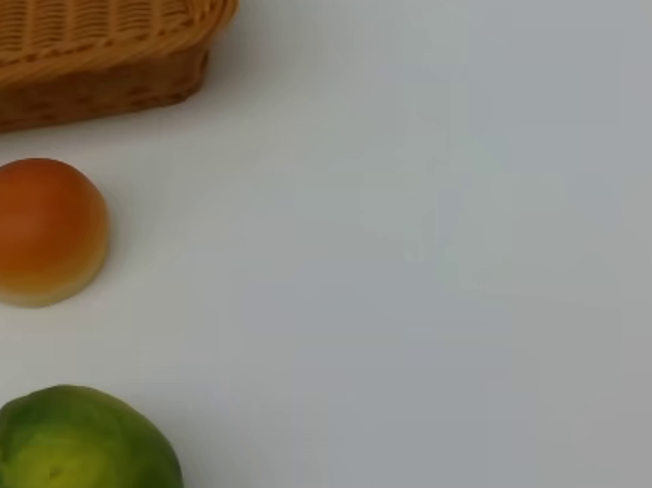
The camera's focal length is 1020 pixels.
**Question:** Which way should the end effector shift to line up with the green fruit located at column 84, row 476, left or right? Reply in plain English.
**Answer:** With the gripper as reference, the green fruit located at column 84, row 476 sits to the left.

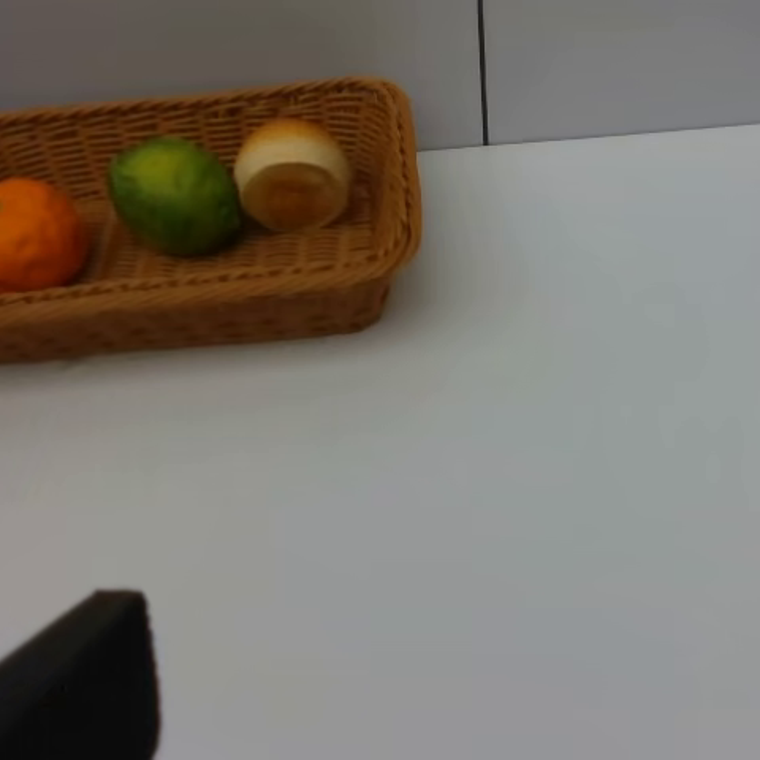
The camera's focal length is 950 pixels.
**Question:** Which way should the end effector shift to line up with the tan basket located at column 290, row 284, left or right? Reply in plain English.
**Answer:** With the gripper as reference, the tan basket located at column 290, row 284 sits to the left.

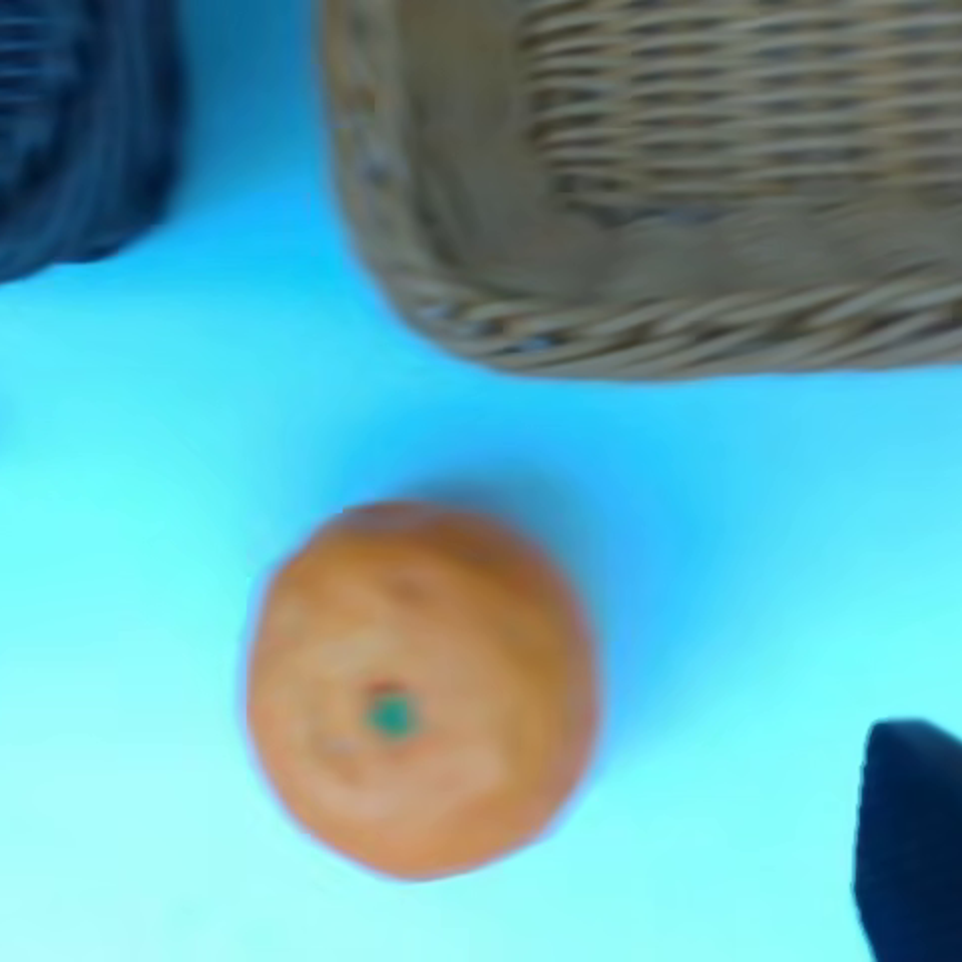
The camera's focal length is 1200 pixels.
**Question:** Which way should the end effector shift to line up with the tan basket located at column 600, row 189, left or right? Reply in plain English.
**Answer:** With the gripper as reference, the tan basket located at column 600, row 189 sits to the right.

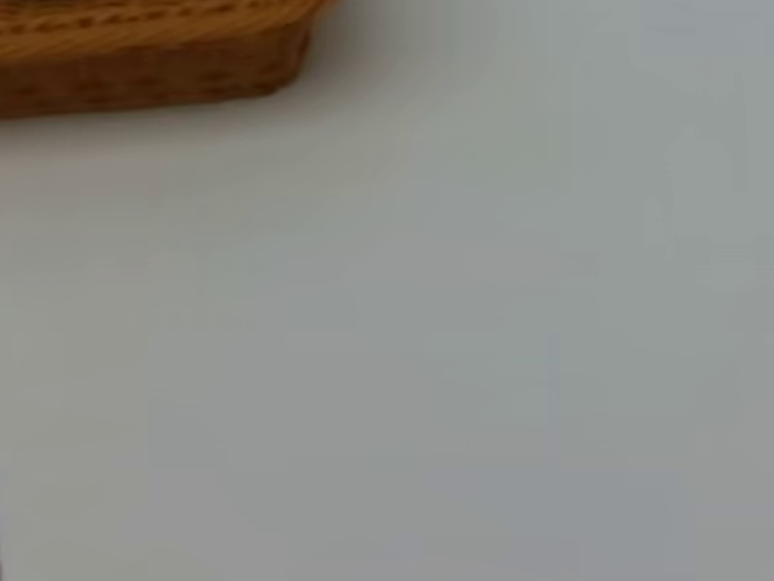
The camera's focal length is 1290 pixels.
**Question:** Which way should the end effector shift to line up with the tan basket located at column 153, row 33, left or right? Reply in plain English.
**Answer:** With the gripper as reference, the tan basket located at column 153, row 33 sits to the left.

